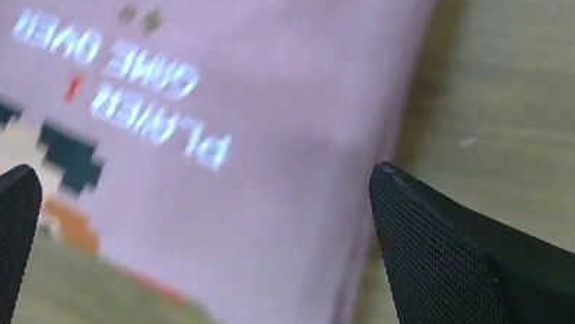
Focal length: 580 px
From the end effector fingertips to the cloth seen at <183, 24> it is 0.119 meters.
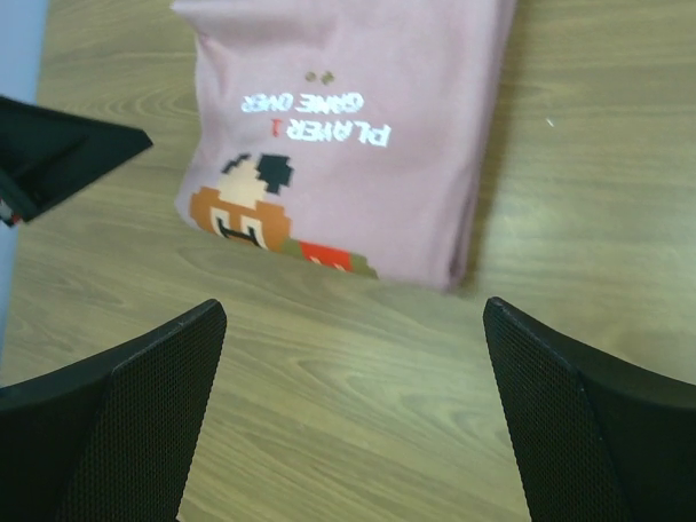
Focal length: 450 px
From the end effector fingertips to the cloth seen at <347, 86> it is 0.201 meters.
